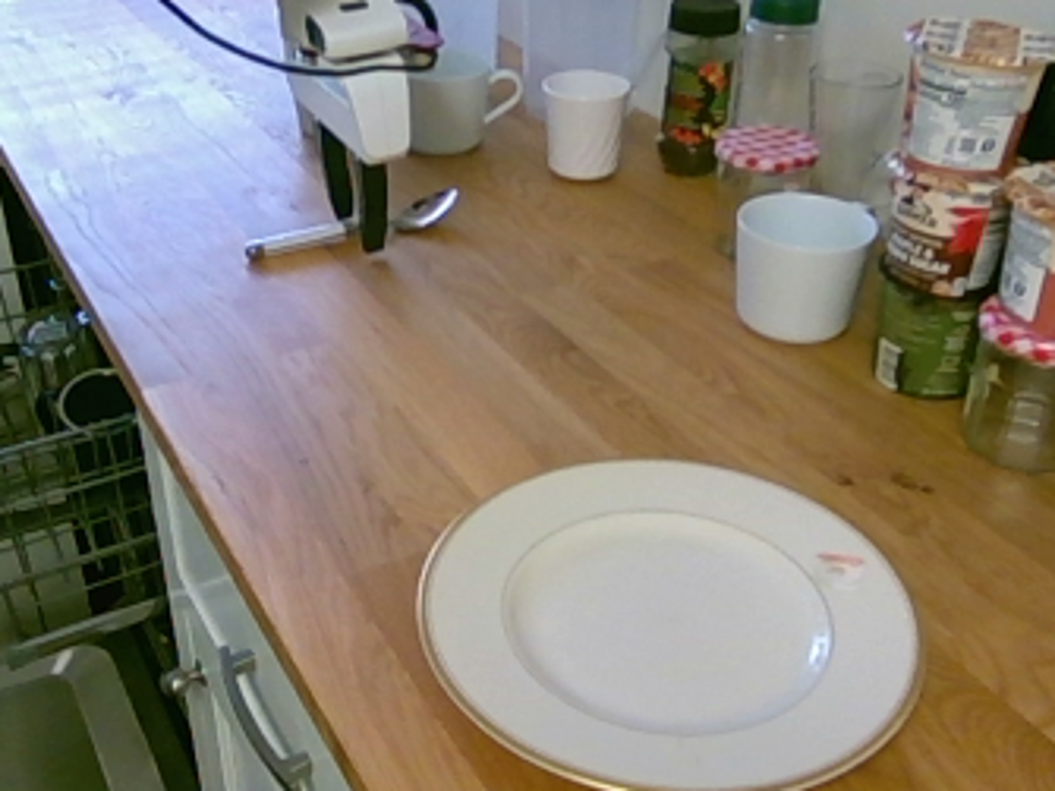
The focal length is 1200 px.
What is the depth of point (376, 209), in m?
0.971
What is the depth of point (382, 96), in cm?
88.1
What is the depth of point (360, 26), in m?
0.868
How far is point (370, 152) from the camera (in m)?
0.895
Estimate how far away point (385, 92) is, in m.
0.881
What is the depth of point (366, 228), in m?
0.979
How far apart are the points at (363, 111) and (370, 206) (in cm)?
10.3
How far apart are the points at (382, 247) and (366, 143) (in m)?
0.125
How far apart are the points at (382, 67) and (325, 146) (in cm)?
16.3
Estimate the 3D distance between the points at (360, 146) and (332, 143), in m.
0.145
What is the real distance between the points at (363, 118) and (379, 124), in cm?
1.3
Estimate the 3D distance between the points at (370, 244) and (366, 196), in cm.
4.6
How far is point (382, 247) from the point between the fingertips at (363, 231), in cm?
4.7
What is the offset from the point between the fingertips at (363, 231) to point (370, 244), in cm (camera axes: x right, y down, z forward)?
0.9, 1.7, -4.6
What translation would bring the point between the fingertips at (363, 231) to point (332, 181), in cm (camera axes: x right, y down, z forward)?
-2.8, -4.5, 1.0
